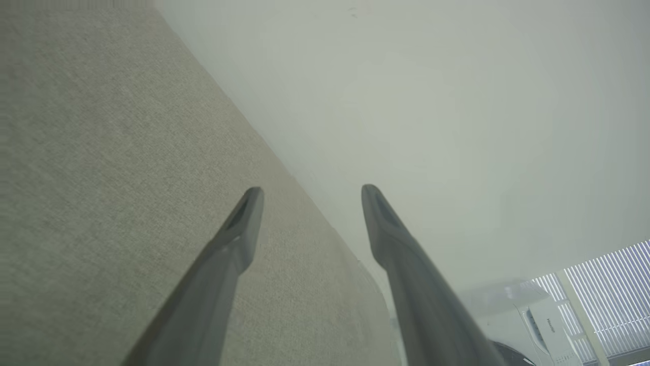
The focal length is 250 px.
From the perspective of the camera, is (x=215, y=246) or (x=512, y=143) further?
(x=512, y=143)

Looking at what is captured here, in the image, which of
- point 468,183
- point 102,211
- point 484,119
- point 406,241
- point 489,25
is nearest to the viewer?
point 406,241

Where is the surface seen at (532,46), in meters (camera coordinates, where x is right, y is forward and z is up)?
(0.475, 0.543, 0.294)

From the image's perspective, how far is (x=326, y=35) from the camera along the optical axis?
1.709ft

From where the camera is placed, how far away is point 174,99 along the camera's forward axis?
27.1cm

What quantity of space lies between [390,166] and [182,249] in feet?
1.99

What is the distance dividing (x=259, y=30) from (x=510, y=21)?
0.54m

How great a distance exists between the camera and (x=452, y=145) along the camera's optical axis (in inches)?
26.88

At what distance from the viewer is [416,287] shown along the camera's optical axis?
0.06 metres

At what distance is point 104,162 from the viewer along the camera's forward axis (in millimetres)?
173

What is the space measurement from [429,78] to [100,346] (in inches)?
26.26

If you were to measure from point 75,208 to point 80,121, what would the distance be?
0.216 feet

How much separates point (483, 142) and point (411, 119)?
0.742 feet

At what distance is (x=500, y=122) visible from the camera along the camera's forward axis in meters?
0.65

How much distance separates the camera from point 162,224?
192 millimetres

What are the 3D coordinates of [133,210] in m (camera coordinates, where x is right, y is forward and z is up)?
(-0.138, 0.177, -0.026)

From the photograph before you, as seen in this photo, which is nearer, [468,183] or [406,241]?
[406,241]

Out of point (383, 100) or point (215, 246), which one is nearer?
point (215, 246)

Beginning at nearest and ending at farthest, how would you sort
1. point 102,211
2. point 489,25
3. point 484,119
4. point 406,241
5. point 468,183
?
point 406,241, point 102,211, point 489,25, point 484,119, point 468,183

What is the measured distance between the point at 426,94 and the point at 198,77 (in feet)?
1.64

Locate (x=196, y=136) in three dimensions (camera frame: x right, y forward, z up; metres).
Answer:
(-0.141, 0.274, 0.042)

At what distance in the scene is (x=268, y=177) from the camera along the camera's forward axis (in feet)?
1.26

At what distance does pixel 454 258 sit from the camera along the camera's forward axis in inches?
37.91
